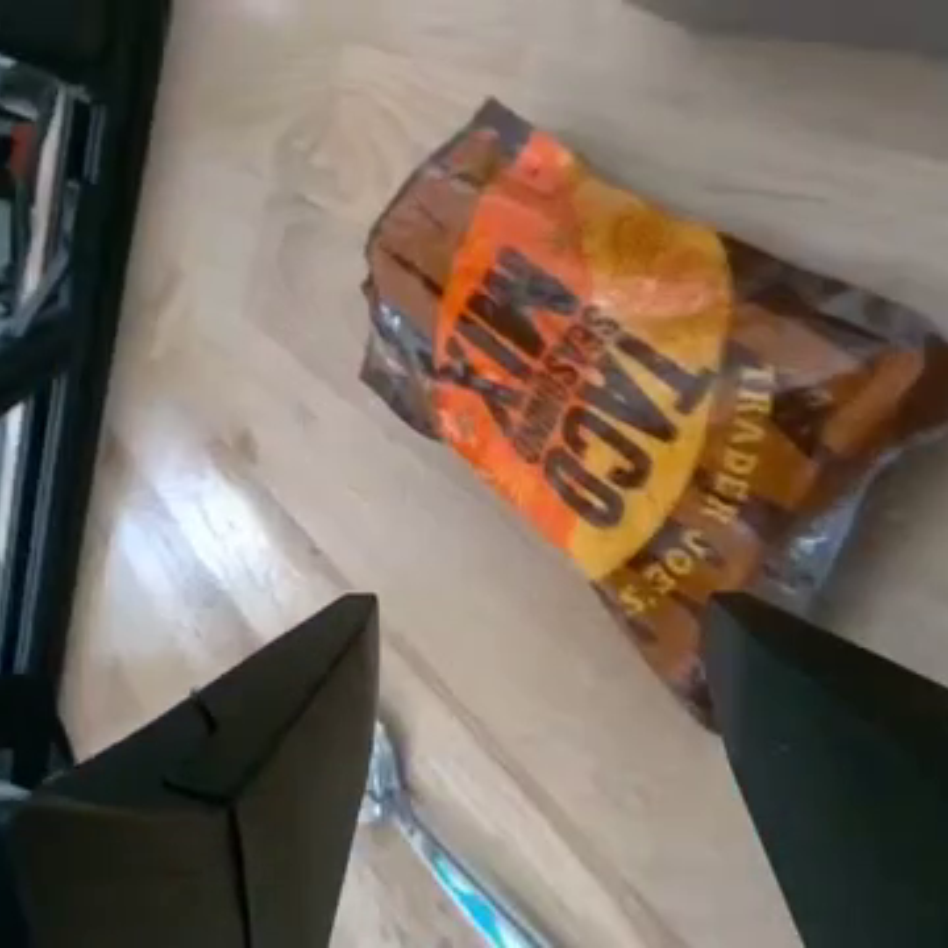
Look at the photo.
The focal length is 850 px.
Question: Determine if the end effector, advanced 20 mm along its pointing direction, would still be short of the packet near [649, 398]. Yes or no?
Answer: Yes.

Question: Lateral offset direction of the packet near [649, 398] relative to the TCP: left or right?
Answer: right

